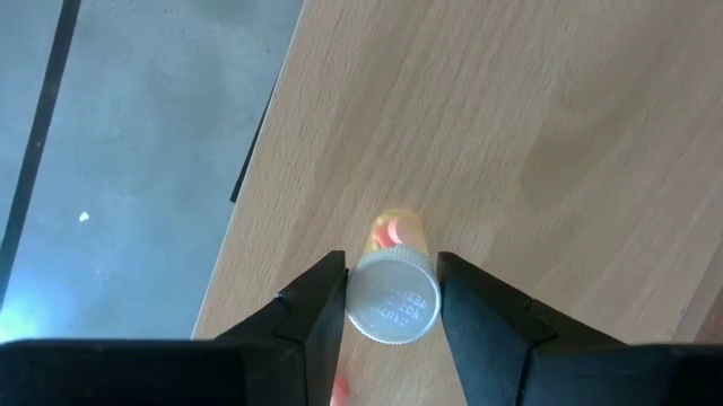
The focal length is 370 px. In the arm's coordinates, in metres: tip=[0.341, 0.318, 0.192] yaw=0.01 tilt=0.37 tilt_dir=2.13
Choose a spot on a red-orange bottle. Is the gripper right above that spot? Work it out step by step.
Red-orange bottle: pixel (393, 287)
Spot straight below the gripper: (397, 269)
Gap right in the picture ≈ 0.001 m
Gap up in the picture ≈ -0.001 m
Picture right, in the arm's axes = (cos(yaw), sin(yaw)) = (cos(0.01), sin(0.01)) = (1.000, 0.010)
Picture up, in the arm's axes = (-sin(yaw), cos(yaw)) = (-0.010, 1.000)
Move = gap right × picture right + gap up × picture up = 0.001 × (1.000, 0.010) + (-0.001) × (-0.010, 1.000) = (0.001, -0.001) m
Target = tip + move = (0.341, 0.318) + (0.001, -0.001) = (0.342, 0.317) m
Distance to move = √(0.001² + (-0.001)²) = 0.001 m
Lined up (within 0.02 m)? 0.001 < 0.02, so yes
